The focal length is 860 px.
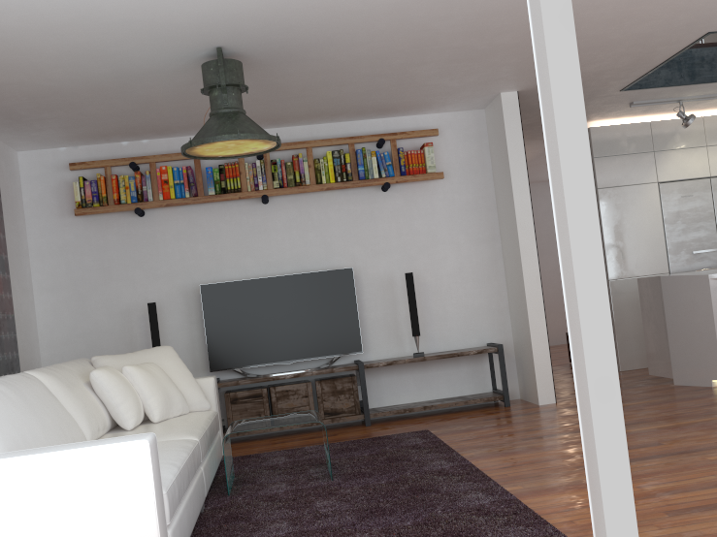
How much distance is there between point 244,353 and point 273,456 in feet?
4.31

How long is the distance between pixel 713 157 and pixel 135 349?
588cm

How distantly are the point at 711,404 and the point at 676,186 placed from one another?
3.39 meters

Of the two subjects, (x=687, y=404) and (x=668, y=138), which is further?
(x=668, y=138)

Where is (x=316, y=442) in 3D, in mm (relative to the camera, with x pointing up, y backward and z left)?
(-1271, -6267, 303)

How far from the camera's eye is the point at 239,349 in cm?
690

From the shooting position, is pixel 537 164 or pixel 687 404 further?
pixel 537 164

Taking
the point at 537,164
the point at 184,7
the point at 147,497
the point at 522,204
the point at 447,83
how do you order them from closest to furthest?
the point at 147,497 → the point at 184,7 → the point at 447,83 → the point at 522,204 → the point at 537,164

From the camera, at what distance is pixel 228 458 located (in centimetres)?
489

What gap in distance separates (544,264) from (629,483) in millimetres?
11073

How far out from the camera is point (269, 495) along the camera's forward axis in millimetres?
4498

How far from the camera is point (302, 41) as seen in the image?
500cm

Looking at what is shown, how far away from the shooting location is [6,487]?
280 centimetres

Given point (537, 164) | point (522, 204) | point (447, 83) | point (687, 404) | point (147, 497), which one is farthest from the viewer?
point (537, 164)

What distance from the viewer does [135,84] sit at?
18.1 ft

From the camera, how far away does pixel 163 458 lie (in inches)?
146

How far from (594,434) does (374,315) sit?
499 cm

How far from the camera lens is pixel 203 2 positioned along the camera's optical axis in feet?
13.9

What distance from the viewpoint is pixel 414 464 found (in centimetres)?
485

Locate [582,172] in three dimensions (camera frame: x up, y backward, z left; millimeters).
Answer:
(256, -2270, -595)

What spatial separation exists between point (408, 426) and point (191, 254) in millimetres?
2262

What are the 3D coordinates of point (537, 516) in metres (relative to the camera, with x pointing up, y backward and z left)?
(-1.00, -3.43, -0.73)
